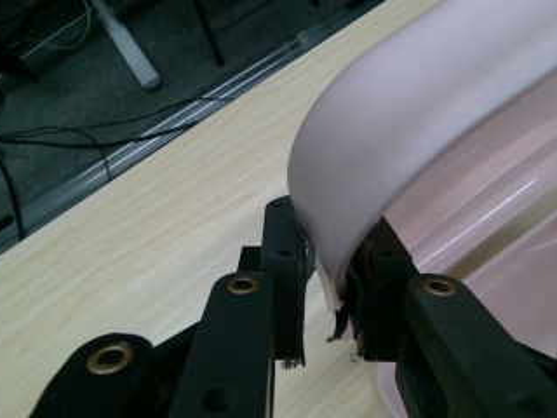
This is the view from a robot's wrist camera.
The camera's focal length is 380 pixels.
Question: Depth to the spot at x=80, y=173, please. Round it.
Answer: It's about 1.2 m away.

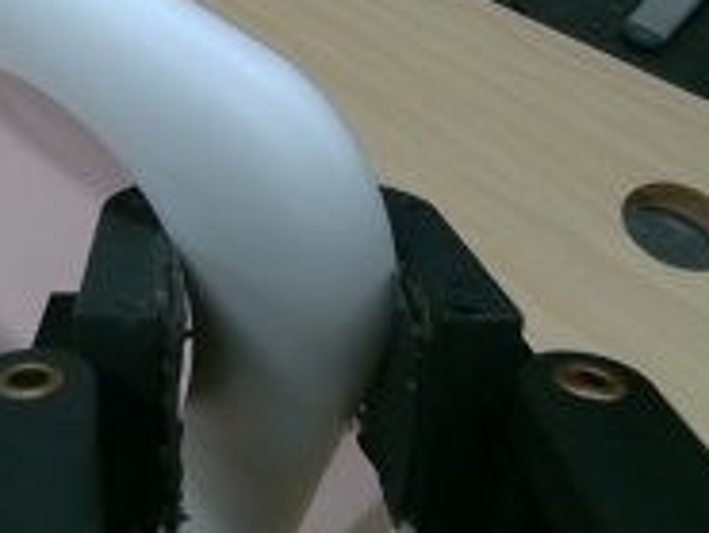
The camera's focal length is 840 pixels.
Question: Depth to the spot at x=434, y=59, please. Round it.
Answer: It's about 0.5 m away.

